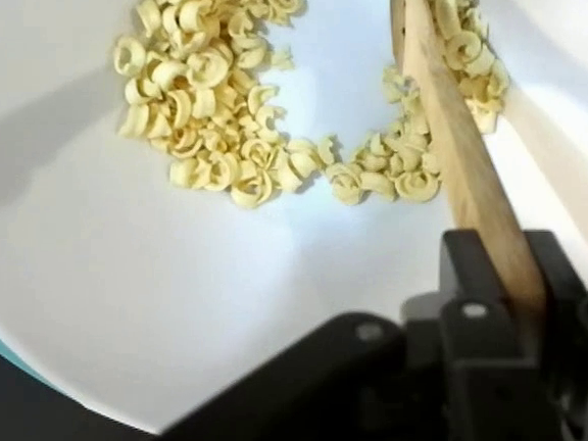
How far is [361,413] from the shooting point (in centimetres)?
11.9

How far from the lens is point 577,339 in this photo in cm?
12.4

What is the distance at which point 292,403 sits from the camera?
0.103 metres

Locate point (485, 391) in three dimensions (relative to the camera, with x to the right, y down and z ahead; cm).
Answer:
(2.5, 2.3, 9.6)

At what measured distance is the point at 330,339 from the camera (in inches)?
4.72

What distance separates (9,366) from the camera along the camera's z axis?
0.567m

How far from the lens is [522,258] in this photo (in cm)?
15.1

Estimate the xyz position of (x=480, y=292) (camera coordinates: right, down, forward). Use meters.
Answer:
(0.034, 0.013, 0.134)

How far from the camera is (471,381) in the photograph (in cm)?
10.0

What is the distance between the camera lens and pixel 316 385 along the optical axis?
107mm

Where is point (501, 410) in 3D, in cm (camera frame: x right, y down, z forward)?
(2.6, 2.4, 9.3)

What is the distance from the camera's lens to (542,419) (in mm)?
92
